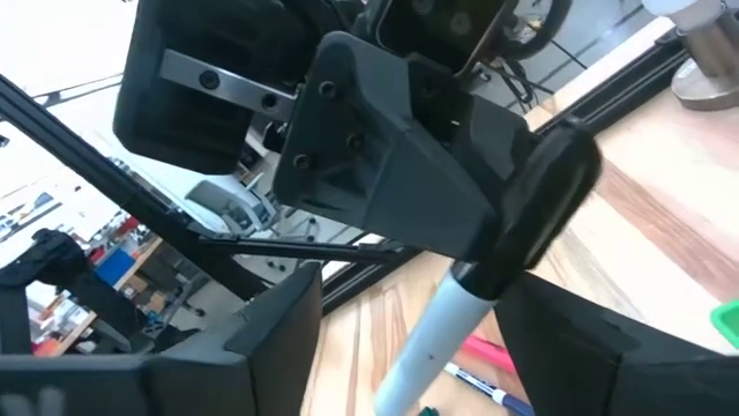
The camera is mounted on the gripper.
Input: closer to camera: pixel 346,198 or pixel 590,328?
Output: pixel 590,328
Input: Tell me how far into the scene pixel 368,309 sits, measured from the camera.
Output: 56.4 cm
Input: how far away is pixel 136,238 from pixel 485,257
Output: 471.3 cm
